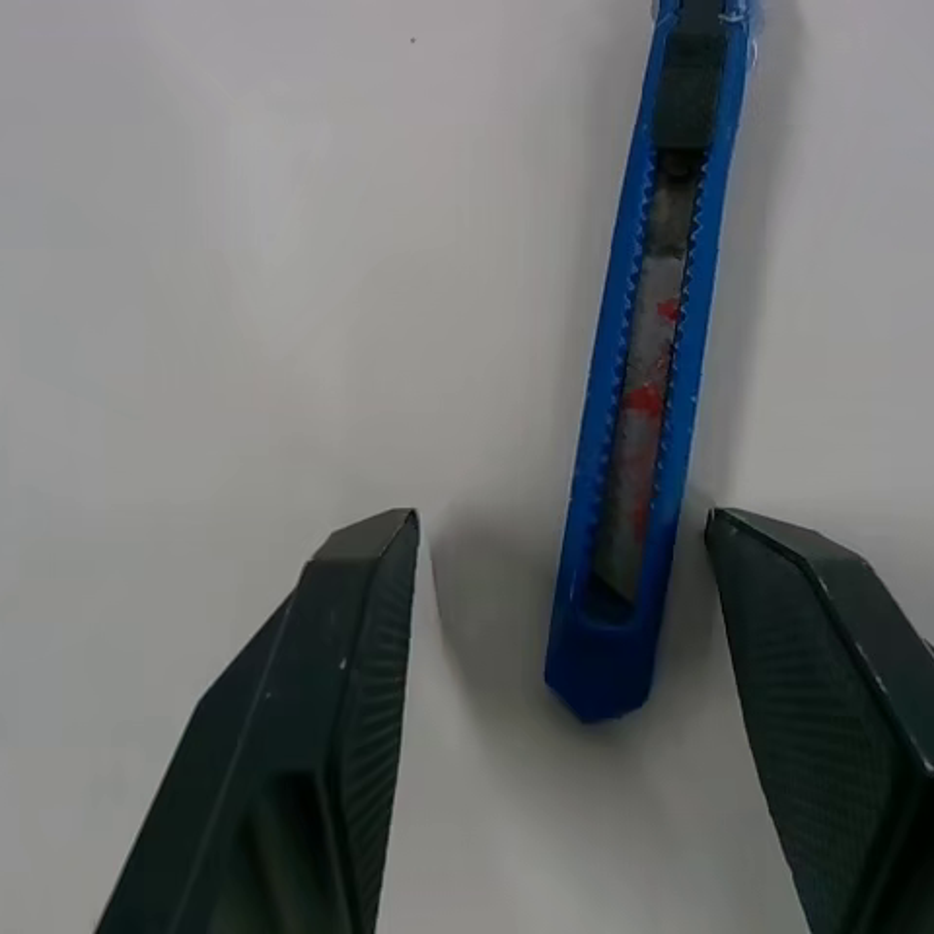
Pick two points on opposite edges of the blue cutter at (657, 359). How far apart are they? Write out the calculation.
Real size: about 1.4 cm
Edges: (594, 349), (700, 366)
Apparent size = sqrt((700 - 594)^2 + (366 - 349)^2) = 107 px
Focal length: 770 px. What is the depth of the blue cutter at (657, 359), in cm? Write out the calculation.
Depth = focal length * real size / apparent size = 770 * 1.4 / 107 = 10.1 cm
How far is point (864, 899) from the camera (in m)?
0.07
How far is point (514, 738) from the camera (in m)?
0.10
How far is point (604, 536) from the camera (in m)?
0.10
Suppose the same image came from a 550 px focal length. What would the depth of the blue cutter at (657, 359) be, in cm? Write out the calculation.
Depth = focal length * real size / apparent size = 550 * 1.4 / 107 = 7.2 cm
